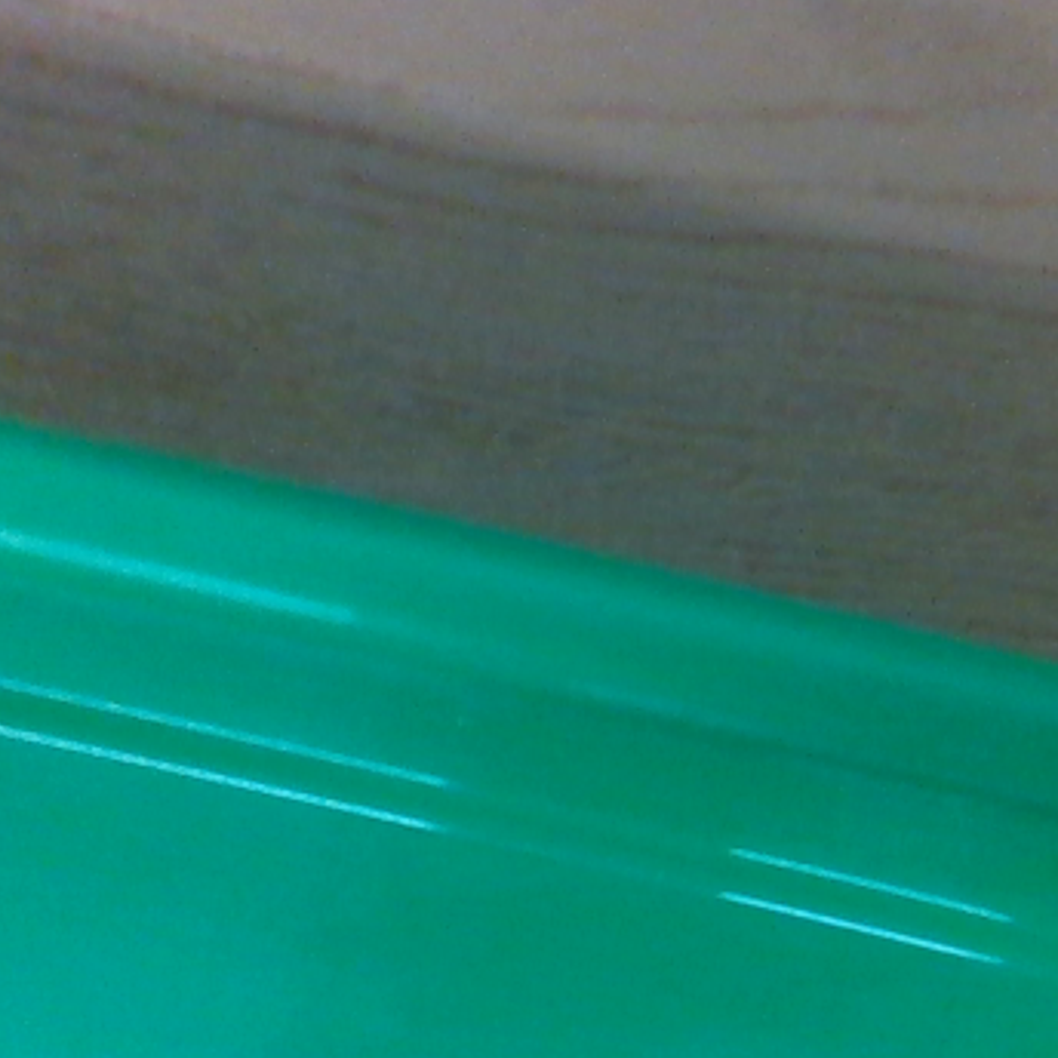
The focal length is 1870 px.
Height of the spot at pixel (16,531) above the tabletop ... 13.2 cm
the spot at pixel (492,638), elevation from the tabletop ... 13.1 cm
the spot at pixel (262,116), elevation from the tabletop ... 0.0 cm
